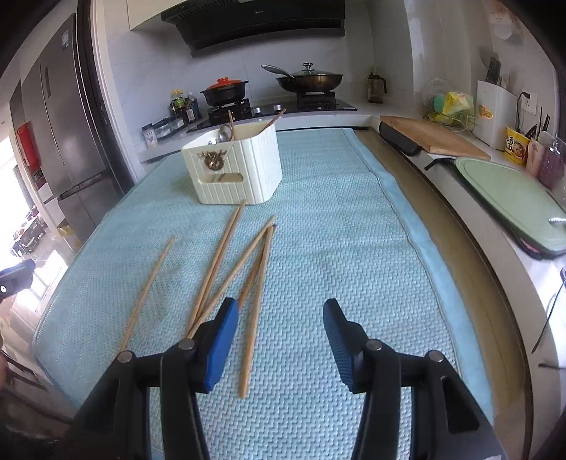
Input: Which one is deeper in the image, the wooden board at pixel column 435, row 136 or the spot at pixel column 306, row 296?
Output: the wooden board at pixel column 435, row 136
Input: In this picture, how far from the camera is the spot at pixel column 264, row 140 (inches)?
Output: ~13.6 inches
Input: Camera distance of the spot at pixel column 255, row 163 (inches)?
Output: ~13.5 inches
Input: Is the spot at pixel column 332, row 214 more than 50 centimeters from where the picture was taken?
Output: no
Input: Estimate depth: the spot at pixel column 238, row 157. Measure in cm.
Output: ~33.1 centimeters
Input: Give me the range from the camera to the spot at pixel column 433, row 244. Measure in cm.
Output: ~26.4 centimeters
